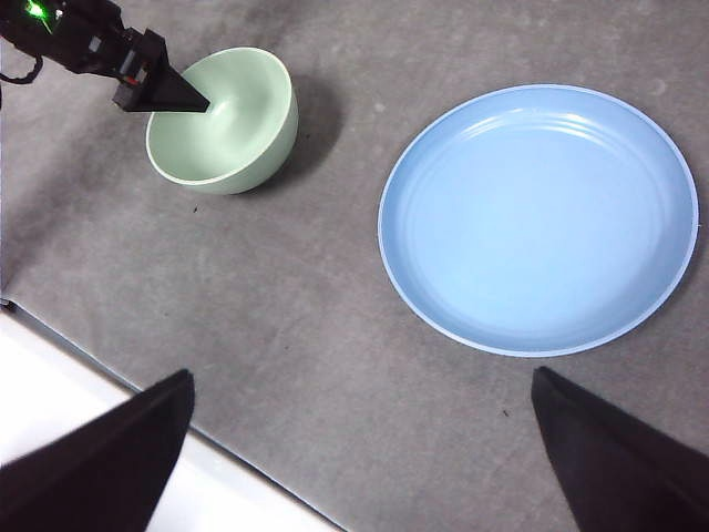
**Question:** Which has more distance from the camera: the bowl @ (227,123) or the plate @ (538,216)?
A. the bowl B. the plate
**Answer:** A

